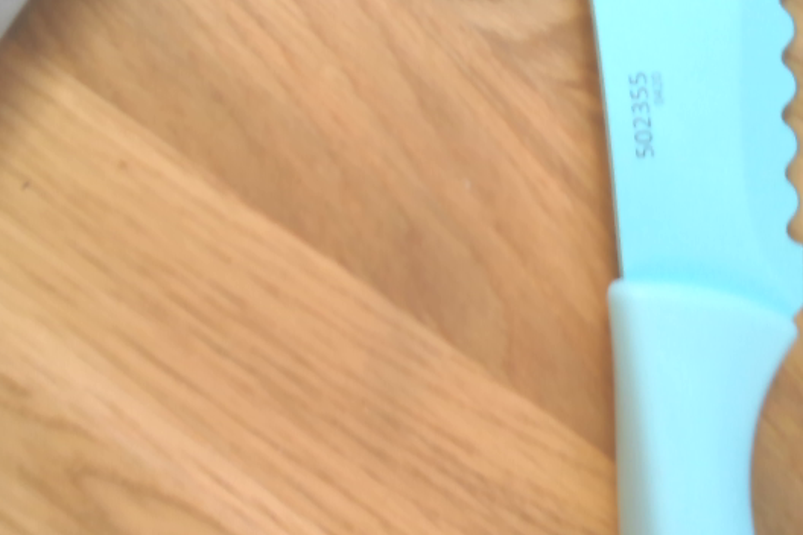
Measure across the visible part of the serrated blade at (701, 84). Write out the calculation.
Actual span: about 3.4 cm
Edge pixels: (603, 90), (793, 79)
Apparent span = sqrt((793 - 603)^2 + (90 - 79)^2) = 190 px
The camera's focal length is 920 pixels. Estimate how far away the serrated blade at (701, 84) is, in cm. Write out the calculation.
Depth = focal length * actual span / apparent span = 920 * 3.4 / 190 = 16.5 cm
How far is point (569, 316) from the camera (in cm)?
16.9
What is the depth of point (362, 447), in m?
0.170
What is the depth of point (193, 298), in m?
0.169
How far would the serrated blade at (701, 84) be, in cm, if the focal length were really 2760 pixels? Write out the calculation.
Depth = focal length * actual span / apparent span = 2760 * 3.4 / 190 = 49.4 cm
